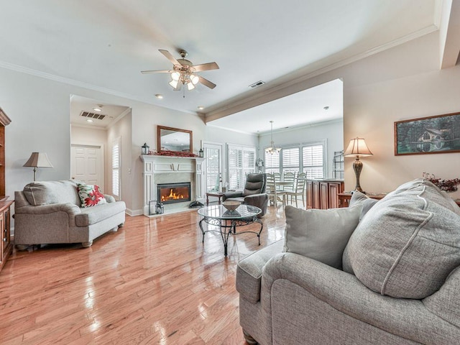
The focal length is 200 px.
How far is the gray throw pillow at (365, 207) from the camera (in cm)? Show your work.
Edges: (378, 199), (359, 220)
Real size ≈ 19.0 cm
Apparent size = √((378 − 359)² + (220 − 199)²) = 28 px
Depth = focal length × real size ÷ apparent size = 200 × 19.0 ÷ 28 = 135.7 cm
